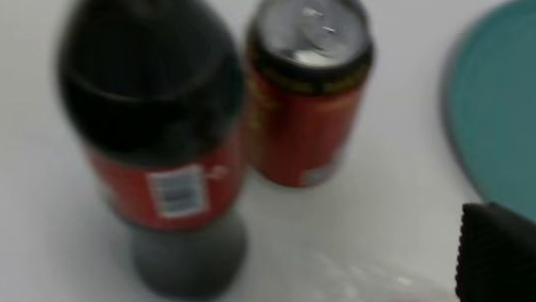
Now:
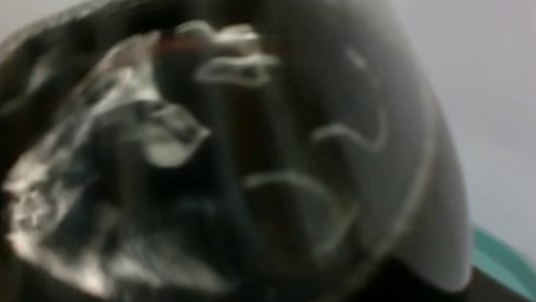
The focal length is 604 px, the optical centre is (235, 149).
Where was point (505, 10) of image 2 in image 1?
out of view
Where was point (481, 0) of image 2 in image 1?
out of view
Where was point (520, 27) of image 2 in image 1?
out of view
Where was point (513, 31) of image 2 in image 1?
out of view
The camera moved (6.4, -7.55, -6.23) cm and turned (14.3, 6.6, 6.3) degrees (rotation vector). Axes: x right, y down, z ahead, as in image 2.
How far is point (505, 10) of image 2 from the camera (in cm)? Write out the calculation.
Match in image 1: out of view, so can't triangulate
Depth ≈ 39.4 cm
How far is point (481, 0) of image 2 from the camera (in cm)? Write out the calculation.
Match in image 1: out of view, so can't triangulate
Depth ≈ 40.4 cm
